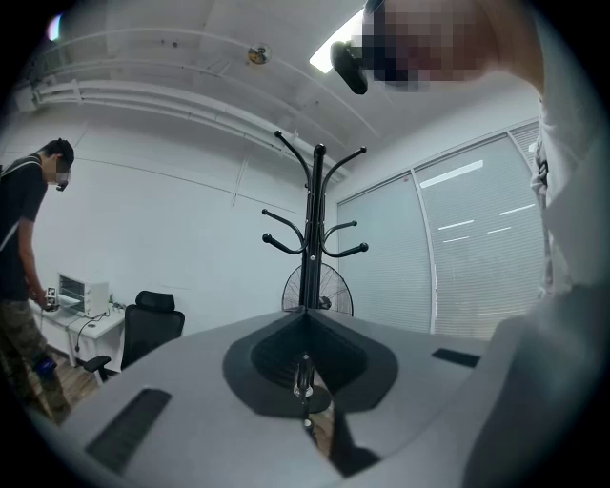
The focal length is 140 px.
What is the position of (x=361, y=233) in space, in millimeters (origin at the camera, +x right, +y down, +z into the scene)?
(694, -111, 1629)

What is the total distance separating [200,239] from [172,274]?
0.430 metres

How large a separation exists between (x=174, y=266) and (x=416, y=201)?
2363 mm

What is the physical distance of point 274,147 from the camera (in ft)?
4.854

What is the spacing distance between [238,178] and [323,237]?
163.7 cm

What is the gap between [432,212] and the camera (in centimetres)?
101.9

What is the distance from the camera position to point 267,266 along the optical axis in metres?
1.566

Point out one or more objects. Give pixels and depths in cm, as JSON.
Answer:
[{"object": "stand", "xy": [313, 237], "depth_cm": 35.8}]

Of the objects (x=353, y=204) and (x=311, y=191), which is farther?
(x=353, y=204)

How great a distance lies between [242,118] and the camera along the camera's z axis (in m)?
1.099

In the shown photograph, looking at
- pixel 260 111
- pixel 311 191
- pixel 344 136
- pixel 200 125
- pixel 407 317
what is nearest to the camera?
pixel 311 191

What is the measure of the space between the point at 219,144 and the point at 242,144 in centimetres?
31.5

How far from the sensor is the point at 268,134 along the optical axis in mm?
1341

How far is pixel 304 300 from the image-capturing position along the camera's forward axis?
0.329 meters

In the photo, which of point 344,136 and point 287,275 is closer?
point 287,275

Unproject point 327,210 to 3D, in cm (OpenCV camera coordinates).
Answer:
(37.3, -49.6, 215.9)

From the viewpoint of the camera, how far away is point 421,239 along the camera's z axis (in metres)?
1.078

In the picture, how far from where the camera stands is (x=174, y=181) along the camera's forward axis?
1.132 m
